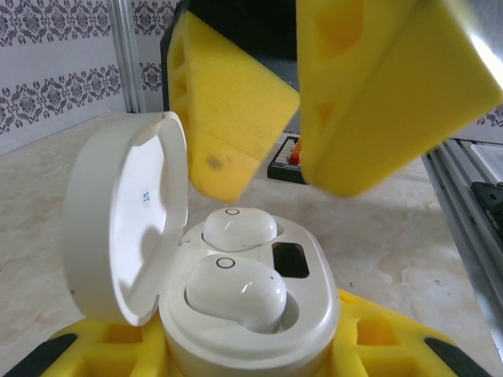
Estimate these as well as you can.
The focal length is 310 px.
In which horizontal direction must the charging case at pixel (x=130, y=258) be translated to be centred in the frame? Right.
Which horizontal direction does the rounded white earbud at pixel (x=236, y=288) take toward the charging case at pixel (x=130, y=258) in this image, right or left? Left.
In image coordinates, is the rounded white earbud located right or left of the lid? Right.
